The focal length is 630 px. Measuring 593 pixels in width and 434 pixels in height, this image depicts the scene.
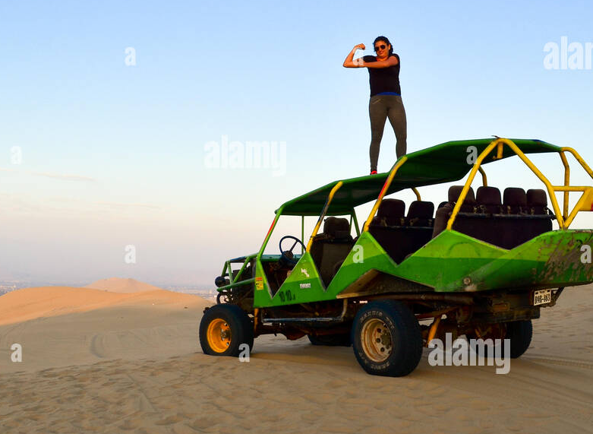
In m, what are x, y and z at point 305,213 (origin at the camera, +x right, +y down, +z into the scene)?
(0.15, -0.07, 11.03)

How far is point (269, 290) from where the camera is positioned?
1034cm

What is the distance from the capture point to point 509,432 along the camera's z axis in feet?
18.7

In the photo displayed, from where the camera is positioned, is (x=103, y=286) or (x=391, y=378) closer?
(x=391, y=378)

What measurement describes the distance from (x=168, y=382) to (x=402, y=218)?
385 cm

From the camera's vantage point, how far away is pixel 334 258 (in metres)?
10.00

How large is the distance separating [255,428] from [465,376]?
3.31 m

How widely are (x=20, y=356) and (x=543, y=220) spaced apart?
11531 millimetres

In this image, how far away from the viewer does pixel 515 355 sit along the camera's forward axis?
387 inches

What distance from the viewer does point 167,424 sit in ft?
20.2

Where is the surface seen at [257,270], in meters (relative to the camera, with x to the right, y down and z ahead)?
(-0.67, 0.89, 10.56)

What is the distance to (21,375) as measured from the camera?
9.81m

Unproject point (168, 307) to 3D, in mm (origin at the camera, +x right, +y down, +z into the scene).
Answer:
(-5299, 3723, 25743)

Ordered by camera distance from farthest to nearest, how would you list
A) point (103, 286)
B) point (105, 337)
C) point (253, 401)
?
point (103, 286) > point (105, 337) > point (253, 401)

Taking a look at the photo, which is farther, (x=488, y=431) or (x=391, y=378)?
(x=391, y=378)

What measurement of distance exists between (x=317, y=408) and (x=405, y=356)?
1.57 m

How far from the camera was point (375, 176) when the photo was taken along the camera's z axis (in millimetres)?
8506

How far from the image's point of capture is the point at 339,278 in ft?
29.0

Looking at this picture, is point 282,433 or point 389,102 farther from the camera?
point 389,102

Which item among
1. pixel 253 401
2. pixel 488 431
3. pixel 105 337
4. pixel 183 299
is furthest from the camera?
pixel 183 299

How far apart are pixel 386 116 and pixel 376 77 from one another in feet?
2.27

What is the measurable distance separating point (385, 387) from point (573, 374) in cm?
283

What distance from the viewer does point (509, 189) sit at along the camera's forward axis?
8346mm
